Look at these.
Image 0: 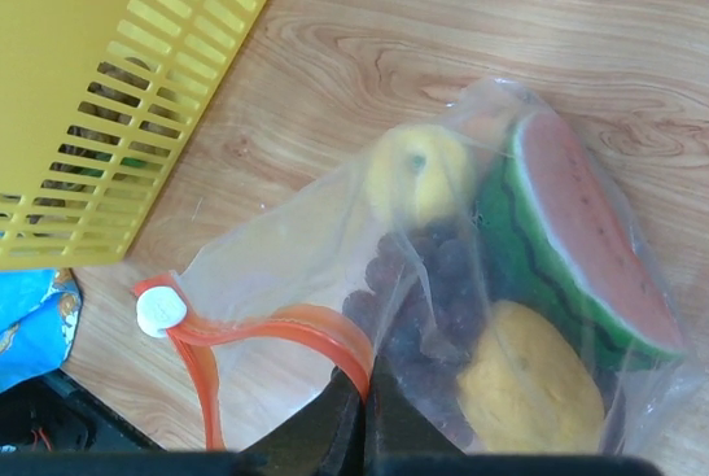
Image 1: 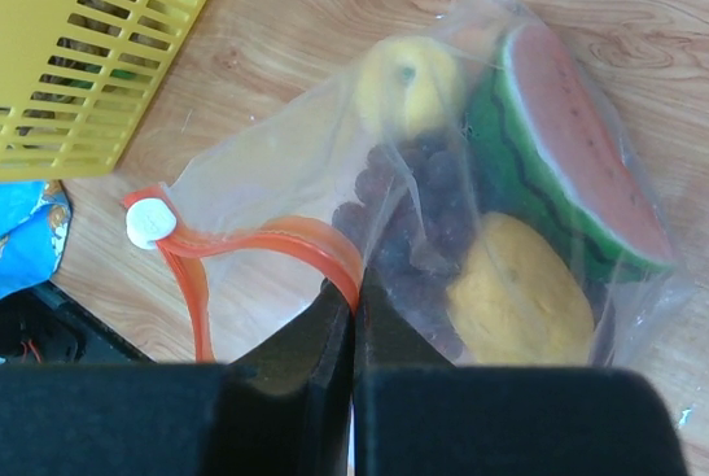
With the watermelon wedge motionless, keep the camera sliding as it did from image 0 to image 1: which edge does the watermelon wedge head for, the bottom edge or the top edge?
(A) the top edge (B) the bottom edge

A

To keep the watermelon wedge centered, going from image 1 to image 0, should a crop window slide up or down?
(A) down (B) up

A

